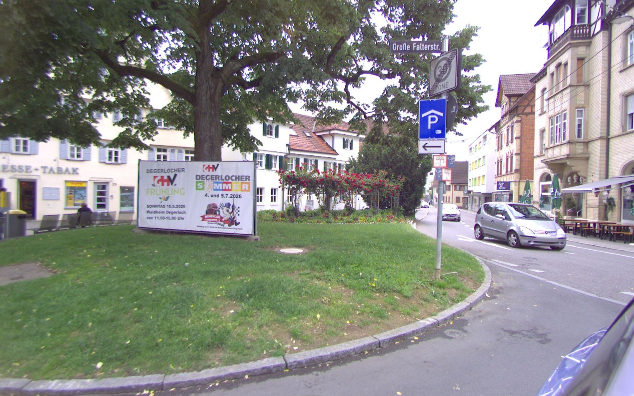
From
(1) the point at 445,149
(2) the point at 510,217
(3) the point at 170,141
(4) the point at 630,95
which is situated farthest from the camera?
(3) the point at 170,141

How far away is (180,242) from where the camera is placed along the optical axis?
7.32 m

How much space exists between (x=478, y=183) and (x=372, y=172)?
4032 cm

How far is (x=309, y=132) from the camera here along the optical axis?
32292mm

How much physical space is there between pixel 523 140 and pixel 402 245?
107 ft

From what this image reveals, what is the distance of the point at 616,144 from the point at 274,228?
65.4 ft

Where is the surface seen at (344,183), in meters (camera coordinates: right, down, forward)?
(1.81, -0.60, 18.66)

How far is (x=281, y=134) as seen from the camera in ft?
88.9

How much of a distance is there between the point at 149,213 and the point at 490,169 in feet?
170

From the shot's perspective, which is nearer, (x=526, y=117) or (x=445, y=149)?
(x=445, y=149)

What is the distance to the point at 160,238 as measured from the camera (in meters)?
7.63

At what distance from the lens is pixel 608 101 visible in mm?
18424

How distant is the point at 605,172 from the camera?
60.7 ft

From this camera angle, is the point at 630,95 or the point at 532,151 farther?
the point at 532,151

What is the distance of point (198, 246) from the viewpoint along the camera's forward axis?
269 inches

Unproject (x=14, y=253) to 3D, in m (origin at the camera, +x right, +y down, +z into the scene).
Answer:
(-5.98, 1.14, 6.57)

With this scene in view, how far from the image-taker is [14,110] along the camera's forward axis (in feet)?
22.0

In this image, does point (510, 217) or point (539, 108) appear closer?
point (510, 217)

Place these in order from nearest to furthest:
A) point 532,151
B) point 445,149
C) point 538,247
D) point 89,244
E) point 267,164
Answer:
point 445,149 < point 89,244 < point 538,247 < point 267,164 < point 532,151

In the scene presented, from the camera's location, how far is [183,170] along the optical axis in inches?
339

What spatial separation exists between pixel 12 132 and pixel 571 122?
85.1 ft

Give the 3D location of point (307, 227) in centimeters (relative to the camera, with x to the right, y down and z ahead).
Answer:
(-18, 114, 1178)

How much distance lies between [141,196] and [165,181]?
2.75 ft
